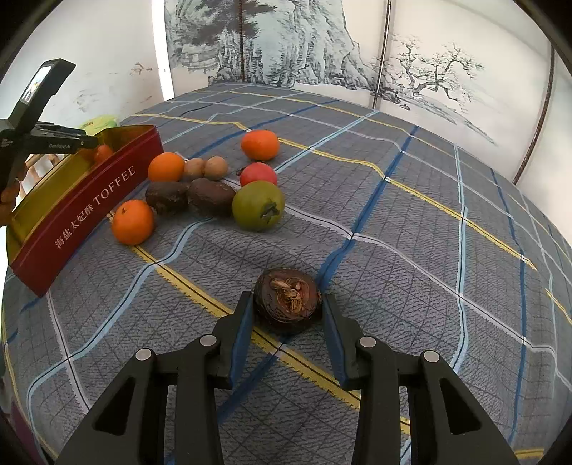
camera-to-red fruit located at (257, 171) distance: 17.5 centimetres
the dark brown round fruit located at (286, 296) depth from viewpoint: 10.6 centimetres
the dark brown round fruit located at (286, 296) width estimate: 3.4 centimetres
